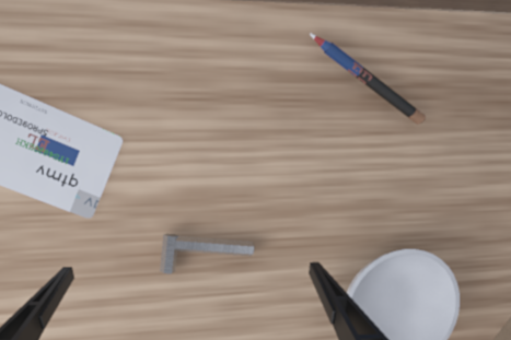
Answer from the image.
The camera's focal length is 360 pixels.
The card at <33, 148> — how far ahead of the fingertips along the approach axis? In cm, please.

7.4 cm

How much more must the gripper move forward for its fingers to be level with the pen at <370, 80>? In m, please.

0.112 m

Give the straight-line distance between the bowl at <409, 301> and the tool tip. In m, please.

0.189 m

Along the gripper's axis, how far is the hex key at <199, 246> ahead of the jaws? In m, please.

0.064 m

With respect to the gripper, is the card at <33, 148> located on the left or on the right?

Left

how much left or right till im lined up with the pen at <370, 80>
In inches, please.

Right: 4.4 in

